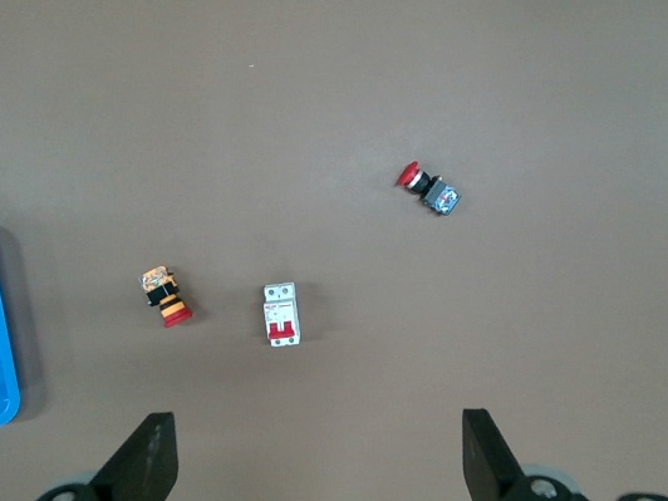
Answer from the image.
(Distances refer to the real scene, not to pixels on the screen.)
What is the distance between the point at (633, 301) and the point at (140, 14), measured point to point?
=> Around 77.4 centimeters
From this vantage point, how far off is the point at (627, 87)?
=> Around 64.3 centimeters
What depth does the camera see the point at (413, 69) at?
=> Around 63.8 centimeters
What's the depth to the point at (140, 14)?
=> Around 62.8 centimeters
